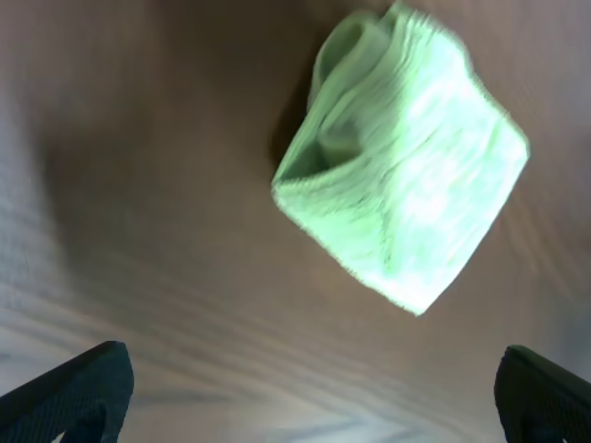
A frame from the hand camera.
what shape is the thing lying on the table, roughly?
roughly rectangular, with a folded-over end
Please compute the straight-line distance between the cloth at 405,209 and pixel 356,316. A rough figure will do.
9 centimeters
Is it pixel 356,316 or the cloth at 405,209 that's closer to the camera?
the cloth at 405,209
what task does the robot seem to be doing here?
probably picking up or folding a cloth
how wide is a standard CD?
A standard CD is 12 cm in diameter.
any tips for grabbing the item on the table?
Pinch a raised fold or edge and lift gently, since it's soft and will change shape.
